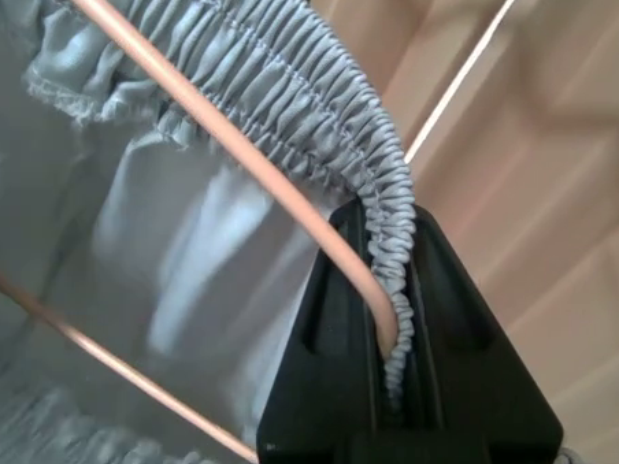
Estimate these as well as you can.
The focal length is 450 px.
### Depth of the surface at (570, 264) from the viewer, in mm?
533

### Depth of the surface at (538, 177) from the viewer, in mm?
517

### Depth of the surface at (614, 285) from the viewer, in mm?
505

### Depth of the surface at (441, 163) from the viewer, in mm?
604

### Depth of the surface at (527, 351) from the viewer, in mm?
622

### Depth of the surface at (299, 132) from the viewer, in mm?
125

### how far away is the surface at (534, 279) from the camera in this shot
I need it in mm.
574

